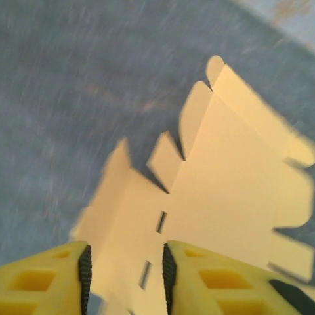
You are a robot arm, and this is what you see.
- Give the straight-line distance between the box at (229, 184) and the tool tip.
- 25 centimeters
